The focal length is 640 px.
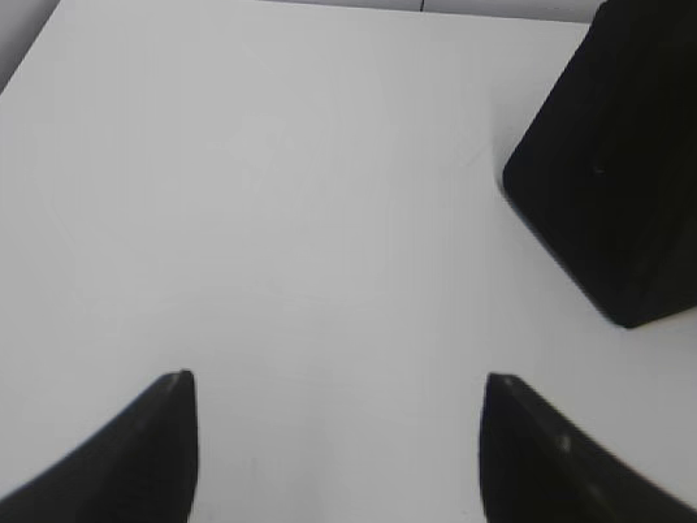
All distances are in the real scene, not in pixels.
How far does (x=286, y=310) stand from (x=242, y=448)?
9.7 centimetres

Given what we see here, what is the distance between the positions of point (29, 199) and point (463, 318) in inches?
12.70

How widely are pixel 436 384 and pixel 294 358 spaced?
8.8cm

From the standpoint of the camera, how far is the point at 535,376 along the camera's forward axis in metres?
0.41

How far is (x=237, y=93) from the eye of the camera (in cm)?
56.3

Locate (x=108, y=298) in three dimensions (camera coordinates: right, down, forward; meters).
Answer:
(-0.156, 0.024, 0.414)

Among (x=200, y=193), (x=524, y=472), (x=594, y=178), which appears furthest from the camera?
(x=200, y=193)

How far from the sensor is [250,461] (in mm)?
354

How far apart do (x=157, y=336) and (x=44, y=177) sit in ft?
0.57

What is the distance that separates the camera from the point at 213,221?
46.4 centimetres

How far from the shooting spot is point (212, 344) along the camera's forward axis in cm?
39.9

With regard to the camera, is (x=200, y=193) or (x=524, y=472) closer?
(x=524, y=472)

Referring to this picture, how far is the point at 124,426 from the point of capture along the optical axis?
95mm

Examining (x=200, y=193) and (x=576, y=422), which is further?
(x=200, y=193)

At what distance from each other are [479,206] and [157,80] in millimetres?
304

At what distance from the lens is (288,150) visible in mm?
521

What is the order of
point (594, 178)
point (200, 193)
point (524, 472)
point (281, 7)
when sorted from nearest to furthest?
point (524, 472) < point (594, 178) < point (200, 193) < point (281, 7)

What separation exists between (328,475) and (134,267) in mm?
192

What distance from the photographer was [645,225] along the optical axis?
1.301 ft

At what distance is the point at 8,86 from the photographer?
543 mm

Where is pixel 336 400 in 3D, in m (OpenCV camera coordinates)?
(-0.007, 0.082, 0.383)

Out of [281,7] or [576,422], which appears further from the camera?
[281,7]

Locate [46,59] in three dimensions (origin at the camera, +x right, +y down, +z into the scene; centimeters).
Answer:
(-27.5, -18.4, 57.3)
